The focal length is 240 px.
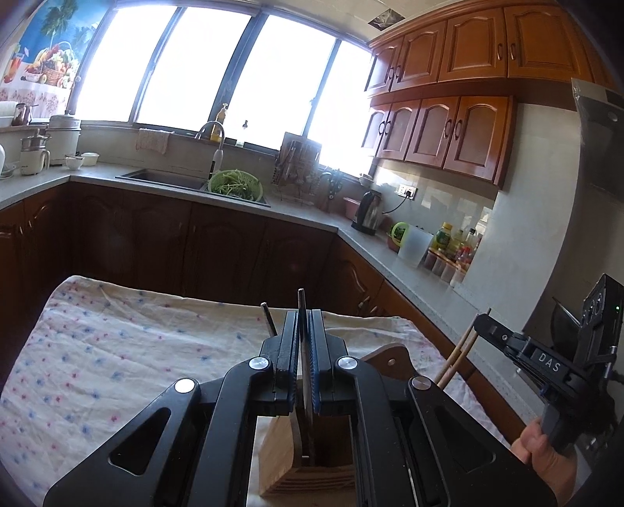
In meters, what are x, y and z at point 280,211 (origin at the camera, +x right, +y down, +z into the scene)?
(-0.094, -0.209, 1.116)

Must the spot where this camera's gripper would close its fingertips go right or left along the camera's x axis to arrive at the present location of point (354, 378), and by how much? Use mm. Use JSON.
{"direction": "right", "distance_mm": 18}

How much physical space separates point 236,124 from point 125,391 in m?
1.623

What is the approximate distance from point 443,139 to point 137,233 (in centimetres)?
151.0

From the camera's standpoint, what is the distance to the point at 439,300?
0.668 meters

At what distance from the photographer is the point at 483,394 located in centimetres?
36.7

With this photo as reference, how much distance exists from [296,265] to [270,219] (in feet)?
0.914

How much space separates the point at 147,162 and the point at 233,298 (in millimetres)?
1047

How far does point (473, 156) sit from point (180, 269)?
1428mm

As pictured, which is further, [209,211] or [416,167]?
[416,167]

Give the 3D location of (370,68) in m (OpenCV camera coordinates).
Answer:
(0.527, -1.402, 1.339)

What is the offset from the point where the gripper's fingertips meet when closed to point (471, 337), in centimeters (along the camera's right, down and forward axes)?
(16.1, 4.2, 4.4)

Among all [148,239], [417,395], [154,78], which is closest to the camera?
[417,395]

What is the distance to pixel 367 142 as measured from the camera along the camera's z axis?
1.549 metres

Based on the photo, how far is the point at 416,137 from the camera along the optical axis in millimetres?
1079

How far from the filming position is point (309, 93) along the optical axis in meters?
1.527

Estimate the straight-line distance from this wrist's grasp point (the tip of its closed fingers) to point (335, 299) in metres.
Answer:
0.989

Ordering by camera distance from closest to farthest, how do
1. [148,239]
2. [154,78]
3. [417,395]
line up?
[417,395] < [148,239] < [154,78]

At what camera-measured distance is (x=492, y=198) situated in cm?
85.7

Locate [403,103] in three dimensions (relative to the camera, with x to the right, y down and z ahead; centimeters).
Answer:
(64.4, -94.5, 117.8)

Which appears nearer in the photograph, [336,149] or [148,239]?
[148,239]

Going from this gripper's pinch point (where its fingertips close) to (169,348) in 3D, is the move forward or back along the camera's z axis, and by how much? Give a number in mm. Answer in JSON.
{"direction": "forward", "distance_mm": 160}

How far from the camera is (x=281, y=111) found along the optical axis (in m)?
1.533

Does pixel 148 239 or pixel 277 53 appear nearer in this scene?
pixel 148 239

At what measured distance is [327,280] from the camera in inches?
46.88

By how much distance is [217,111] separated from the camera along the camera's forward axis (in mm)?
1402

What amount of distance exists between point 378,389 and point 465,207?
133.1 cm
